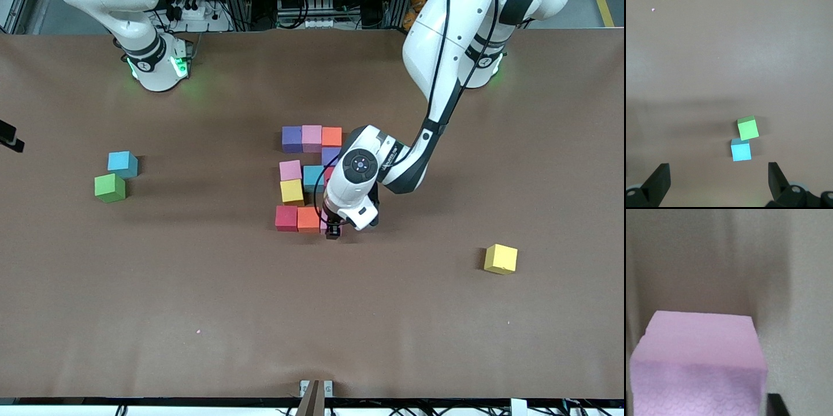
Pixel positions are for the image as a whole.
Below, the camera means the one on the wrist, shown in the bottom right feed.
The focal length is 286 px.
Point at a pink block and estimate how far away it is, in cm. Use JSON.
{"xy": [697, 389], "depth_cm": 12.2}
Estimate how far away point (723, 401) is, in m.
0.12
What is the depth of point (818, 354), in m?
0.19
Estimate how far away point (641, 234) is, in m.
0.16
